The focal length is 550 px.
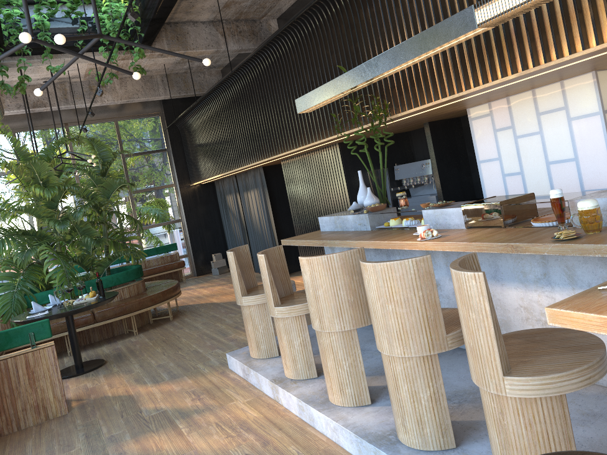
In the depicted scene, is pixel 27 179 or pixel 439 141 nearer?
pixel 439 141

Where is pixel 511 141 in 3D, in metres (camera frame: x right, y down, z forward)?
(2.06, -0.85, 5.28)

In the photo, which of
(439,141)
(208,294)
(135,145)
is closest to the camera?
(439,141)

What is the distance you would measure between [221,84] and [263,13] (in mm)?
1342

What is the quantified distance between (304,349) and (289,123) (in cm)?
400

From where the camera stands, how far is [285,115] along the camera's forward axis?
7.44 meters

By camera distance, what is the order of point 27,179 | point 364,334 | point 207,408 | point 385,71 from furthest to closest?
1. point 27,179
2. point 364,334
3. point 207,408
4. point 385,71

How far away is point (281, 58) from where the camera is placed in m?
7.20

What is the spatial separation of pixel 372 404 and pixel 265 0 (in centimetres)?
667

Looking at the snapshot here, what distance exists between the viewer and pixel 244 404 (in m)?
4.44

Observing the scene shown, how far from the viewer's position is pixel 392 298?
108 inches

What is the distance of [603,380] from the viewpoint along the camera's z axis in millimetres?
3024

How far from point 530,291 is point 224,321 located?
16.1 feet

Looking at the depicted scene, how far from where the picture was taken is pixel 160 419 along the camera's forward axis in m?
4.54

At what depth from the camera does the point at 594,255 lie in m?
2.42

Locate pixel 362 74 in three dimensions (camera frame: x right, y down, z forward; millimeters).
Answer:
(485, -1277, 4496)

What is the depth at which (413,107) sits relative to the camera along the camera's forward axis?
198 inches

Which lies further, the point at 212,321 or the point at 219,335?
the point at 212,321

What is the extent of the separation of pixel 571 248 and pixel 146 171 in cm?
1117

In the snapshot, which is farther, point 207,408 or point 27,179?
point 27,179

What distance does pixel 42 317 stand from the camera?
6052mm

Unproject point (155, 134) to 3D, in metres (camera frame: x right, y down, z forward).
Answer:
(-3.32, -2.10, 12.63)

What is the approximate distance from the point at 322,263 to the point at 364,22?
304 centimetres
